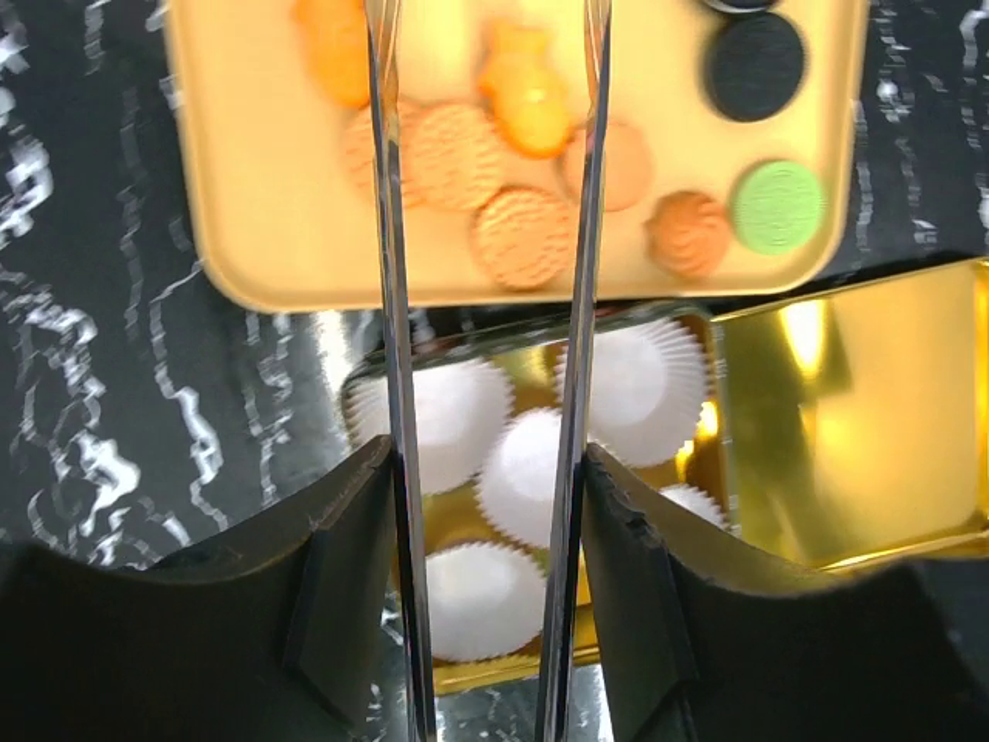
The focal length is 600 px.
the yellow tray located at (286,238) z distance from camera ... 29.0 centimeters
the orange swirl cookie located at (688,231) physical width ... 4.0 centimeters
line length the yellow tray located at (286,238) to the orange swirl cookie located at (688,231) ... 19.3 centimeters
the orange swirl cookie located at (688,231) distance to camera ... 28.6 centimeters
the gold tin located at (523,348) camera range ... 25.9 centimeters
